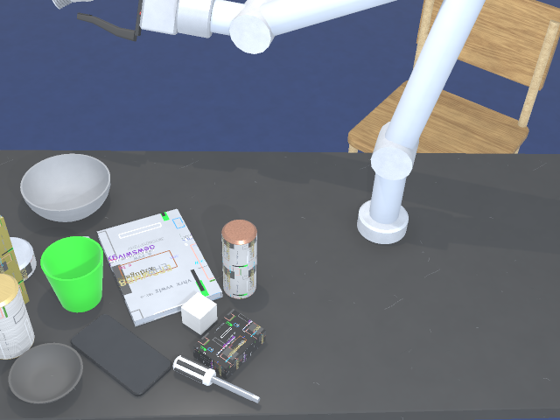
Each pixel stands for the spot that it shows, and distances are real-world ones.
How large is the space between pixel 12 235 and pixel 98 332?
0.904ft

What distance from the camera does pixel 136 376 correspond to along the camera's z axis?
1069mm

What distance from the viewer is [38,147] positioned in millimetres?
2833

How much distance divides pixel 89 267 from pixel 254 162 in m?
0.403

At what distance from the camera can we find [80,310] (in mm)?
1155

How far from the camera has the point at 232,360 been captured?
1071mm

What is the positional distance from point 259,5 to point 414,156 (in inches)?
13.33

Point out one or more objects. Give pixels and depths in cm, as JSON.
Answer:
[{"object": "cube", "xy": [199, 313], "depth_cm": 111.8}, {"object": "can", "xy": [239, 258], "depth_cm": 111.9}, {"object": "screwdriver", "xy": [207, 376], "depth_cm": 105.5}]

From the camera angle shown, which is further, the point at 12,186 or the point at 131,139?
the point at 131,139

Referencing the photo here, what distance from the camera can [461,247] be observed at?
4.233ft

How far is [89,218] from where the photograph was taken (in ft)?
4.305

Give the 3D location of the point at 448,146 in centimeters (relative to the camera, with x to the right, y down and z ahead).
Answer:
(50.1, -18.9, 218.3)

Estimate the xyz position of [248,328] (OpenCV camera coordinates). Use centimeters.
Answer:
(-4.7, 17.8, 111.3)

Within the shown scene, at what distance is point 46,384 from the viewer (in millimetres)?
1061

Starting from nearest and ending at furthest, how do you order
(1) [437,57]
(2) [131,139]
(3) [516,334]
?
(1) [437,57] → (3) [516,334] → (2) [131,139]

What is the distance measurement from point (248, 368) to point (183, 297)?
0.163 metres

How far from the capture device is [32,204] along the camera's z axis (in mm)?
1246

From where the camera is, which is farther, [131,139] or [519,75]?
[131,139]
